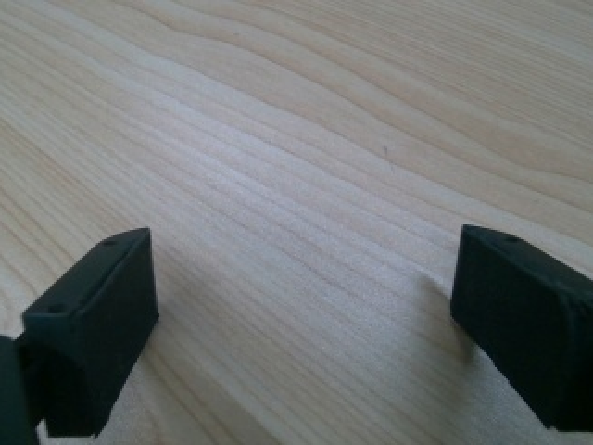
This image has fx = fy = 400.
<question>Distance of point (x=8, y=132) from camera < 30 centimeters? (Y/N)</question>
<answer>Y</answer>
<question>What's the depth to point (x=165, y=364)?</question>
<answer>approx. 9.4 centimeters</answer>
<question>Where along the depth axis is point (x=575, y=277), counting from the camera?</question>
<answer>approx. 6.8 centimeters</answer>
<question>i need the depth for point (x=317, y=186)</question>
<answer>approx. 12.2 centimeters</answer>
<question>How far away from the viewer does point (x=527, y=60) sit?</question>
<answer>approx. 15.5 centimeters</answer>
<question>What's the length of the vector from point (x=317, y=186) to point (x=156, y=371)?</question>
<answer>approx. 6.7 centimeters</answer>
